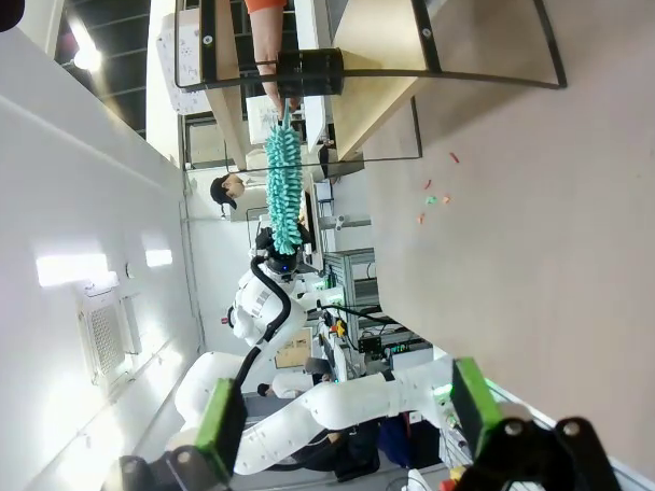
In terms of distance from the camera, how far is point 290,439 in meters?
0.829

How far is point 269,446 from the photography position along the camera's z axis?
0.824 meters

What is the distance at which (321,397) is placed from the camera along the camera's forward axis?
832 millimetres

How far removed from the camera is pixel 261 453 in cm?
82.1
